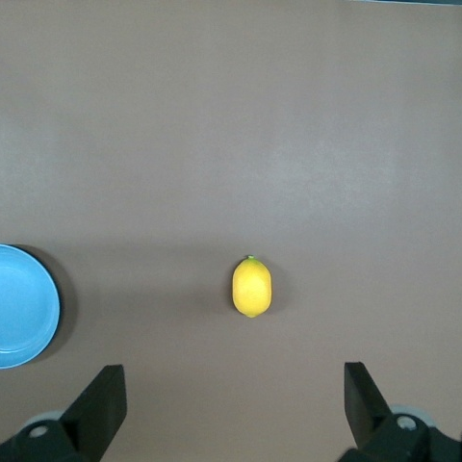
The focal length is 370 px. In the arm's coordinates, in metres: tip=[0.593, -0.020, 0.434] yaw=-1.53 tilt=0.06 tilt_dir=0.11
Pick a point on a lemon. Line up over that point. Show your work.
Lemon: pixel (252, 276)
Going straight down, the gripper lands at: (252, 254)
Error right in the image ≈ 0.001 m
Error up in the image ≈ -0.026 m
Image right, in the arm's axes = (cos(yaw), sin(yaw)) = (cos(-1.53), sin(-1.53)) = (0.041, -0.999)
Image up, in the arm's axes = (-sin(yaw), cos(yaw)) = (0.999, 0.041)
Move = error right · image right + error up · image up = 0.001 · (0.041, -0.999) + (-0.026) · (0.999, 0.041) = (-0.026, -0.002) m
Target = tip + move = (0.593, -0.020) + (-0.026, -0.002) = (0.567, -0.022) m
Length of the move = √((-0.026)² + (-0.002)²) = 0.026 m
Lined up before moving (within 0.02 m)? 0.026 ≥ 0.02, so no
